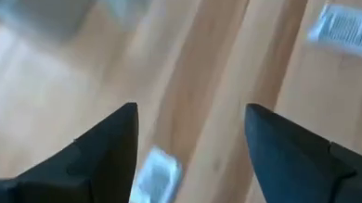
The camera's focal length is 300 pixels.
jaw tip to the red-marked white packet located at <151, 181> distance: 132 mm
